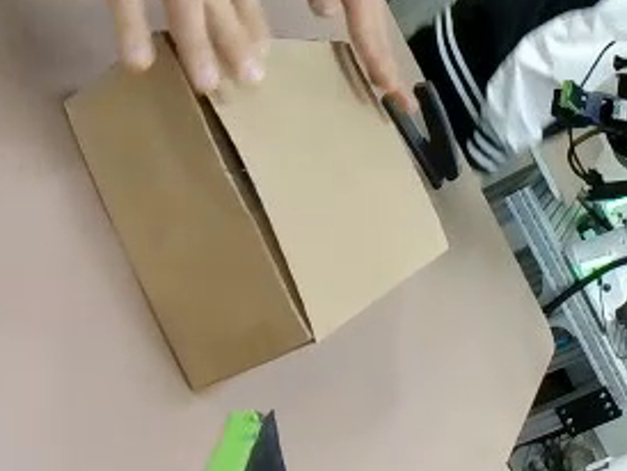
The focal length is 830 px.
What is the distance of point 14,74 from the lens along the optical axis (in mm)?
440

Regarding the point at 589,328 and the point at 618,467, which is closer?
the point at 618,467

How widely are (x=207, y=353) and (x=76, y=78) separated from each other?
0.182m

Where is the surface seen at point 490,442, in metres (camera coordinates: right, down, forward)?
(0.162, 0.197, 0.754)

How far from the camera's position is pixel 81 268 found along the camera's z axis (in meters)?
0.427

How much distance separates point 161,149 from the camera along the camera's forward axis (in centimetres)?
44.1

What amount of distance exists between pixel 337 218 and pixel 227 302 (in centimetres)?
9.4

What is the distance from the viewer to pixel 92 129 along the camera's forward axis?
45.9 centimetres

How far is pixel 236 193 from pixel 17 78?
5.65 inches

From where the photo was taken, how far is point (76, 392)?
39.1 centimetres

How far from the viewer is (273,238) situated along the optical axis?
1.422ft

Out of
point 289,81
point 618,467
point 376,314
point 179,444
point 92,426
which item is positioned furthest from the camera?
point 618,467

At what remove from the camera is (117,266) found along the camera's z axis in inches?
17.77

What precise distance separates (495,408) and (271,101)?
44.4 cm

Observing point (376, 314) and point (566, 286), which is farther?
point (566, 286)

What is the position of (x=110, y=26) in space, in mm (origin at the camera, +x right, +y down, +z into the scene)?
(-139, -137, 535)

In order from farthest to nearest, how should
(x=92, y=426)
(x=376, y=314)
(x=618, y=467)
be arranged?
1. (x=618, y=467)
2. (x=376, y=314)
3. (x=92, y=426)

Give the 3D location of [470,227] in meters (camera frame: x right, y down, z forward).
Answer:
(0.183, -0.009, 0.959)

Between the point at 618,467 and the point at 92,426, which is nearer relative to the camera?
the point at 92,426

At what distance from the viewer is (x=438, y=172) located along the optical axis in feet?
2.980

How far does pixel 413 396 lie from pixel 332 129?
0.245 meters

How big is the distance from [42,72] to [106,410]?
19.7 cm

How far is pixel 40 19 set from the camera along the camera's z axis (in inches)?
18.68
